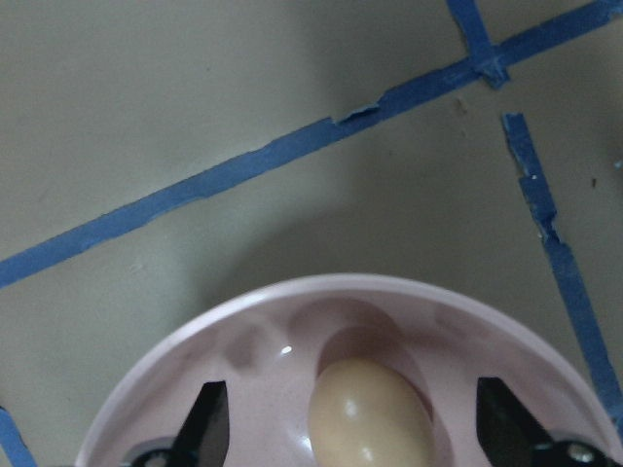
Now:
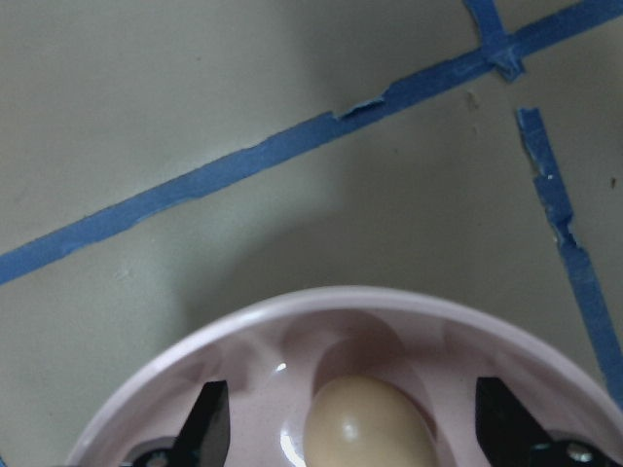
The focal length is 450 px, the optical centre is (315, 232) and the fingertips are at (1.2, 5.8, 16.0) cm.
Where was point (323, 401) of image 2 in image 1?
[326, 383]
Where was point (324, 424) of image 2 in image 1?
[327, 407]
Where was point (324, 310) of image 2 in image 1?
[328, 292]
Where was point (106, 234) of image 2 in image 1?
[122, 231]
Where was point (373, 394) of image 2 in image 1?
[373, 376]
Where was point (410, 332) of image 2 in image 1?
[406, 321]
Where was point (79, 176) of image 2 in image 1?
[97, 177]
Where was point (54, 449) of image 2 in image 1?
[70, 434]
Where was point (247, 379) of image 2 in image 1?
[253, 361]
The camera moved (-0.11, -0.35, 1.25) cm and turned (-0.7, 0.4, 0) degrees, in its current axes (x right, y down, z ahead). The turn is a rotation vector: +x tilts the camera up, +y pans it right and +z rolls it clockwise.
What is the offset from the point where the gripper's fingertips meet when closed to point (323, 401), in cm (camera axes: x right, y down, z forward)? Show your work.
Match in image 1: (326, 383)
Lens distortion: small
With the camera's turn undone = (326, 383) rotated by (0.7, -0.4, 0) degrees = (323, 377)
Parallax in y = 377 - 401 = -24 px
Pixels from centre = 377 - 232 = 145 px
Depth = (focal length · move down - pixels from centre · move ahead) / parallax = (450 · (-0.35) - 145 · 1.25) / (-24) = (-157.5 - 181.25) / (-24) = -338.75 / (-24) = 14.1 cm
Right of the camera = (x - centre x) · depth / focal length = (323 - 315) · 14.1 / 450 = 0.3 cm
Down from the camera = (y - centre y) · depth / focal length = (401 - 232) · 14.1 / 450 = 5.3 cm
Offset = (right, down, depth) - fingertips = (0.3, 5.3, 14.1) - (1.2, 5.8, 16.0) = (-0.9, -0.5, -1.9) cm
Is that point where the fingertips would close? yes
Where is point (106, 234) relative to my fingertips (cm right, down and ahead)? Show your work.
Match in image 1: (122, 231)
Lens distortion: small
With the camera's turn undone = (122, 231) rotated by (0.7, -0.4, 0) degrees = (118, 225)
Parallax in x = 118 - 106 = 12 px
Pixels from centre = 118 - 315 = -197 px
Depth = (focal length · move right - pixels from centre · move ahead) / parallax = (450 · (-0.11) - (-197) · 1.25) / 12 = (-49.5 - (-246.25)) / 12 = 196.75 / 12 = 16.4 cm
Right of the camera = (x - centre x) · depth / focal length = (106 - 315) · 16.4 / 450 = -7.6 cm
Down from the camera = (y - centre y) · depth / focal length = (234 - 232) · 16.4 / 450 = 0.1 cm
Offset = (right, down, depth) - fingertips = (-7.6, 0.1, 16.4) - (1.2, 5.8, 16.0) = (-8.8, -5.7, 0.4) cm
Is that point where the fingertips would close? no
